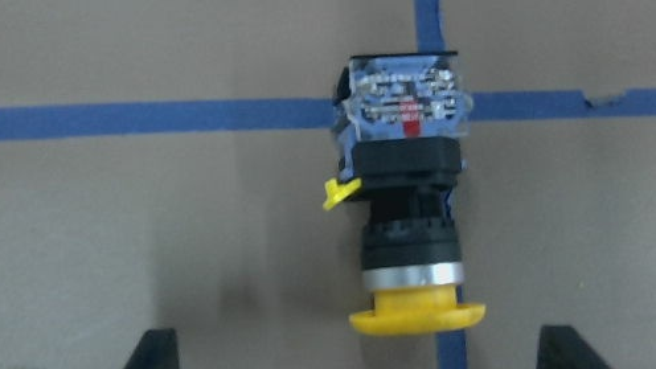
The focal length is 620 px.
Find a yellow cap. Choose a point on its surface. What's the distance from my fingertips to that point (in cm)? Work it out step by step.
Where the fingertips would meet: pixel (356, 349), depth ≈ 15.9 cm
Yellow cap: pixel (409, 310), depth ≈ 16.8 cm
Forward = object depth - fingertip depth = 16.8 - 15.9 = 0.9 cm
Right of the fingertips ≈ 1.5 cm
Down from the fingertips ≈ -0.9 cm
Total distance = √(forward² + right² + down²) = √(0.9² + 1.5² + (-0.9)²) = 2.0 cm
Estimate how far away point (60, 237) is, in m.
0.184
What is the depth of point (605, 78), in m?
0.215
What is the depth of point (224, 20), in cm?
19.6
